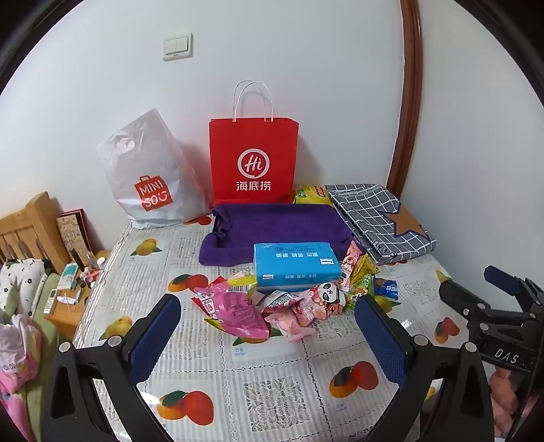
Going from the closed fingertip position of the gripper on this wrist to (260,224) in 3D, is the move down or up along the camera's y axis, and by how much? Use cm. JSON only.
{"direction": "up", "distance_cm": 6.7}

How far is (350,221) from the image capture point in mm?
550

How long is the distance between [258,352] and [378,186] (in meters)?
0.649

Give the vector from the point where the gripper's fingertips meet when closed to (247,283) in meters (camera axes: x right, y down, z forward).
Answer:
(-0.030, 0.035, 0.174)

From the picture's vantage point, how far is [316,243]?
411 millimetres

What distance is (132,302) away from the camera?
0.329 metres

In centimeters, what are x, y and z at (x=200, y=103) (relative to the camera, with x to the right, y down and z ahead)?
(-19.6, -38.1, 49.2)

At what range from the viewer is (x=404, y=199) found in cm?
71.6

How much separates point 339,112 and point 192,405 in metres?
0.807

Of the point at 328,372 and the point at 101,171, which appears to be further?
the point at 101,171

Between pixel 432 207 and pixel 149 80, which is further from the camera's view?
pixel 432 207

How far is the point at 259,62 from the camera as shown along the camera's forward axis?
0.444 metres

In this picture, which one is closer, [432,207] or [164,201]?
[164,201]

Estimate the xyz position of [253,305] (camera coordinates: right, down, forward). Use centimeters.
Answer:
(-2.3, 10.6, 30.5)

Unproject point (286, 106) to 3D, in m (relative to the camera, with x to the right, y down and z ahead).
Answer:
(0.053, -0.391, 0.542)

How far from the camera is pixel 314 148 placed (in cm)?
63.8

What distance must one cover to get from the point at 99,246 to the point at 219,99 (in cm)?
76.8

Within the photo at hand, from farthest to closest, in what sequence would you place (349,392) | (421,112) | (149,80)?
1. (421,112)
2. (149,80)
3. (349,392)

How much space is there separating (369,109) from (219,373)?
0.829m

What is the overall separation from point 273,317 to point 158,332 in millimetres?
258

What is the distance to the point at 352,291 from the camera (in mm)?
354

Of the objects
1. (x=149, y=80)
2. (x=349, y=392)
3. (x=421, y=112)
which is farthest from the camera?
(x=421, y=112)

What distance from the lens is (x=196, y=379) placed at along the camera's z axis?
233 mm

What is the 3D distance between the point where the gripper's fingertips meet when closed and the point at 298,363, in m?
0.207

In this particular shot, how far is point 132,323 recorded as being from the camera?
0.293m

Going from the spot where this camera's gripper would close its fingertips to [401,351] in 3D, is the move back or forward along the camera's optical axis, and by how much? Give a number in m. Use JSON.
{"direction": "back", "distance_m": 0.075}

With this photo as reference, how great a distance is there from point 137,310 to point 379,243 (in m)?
0.539
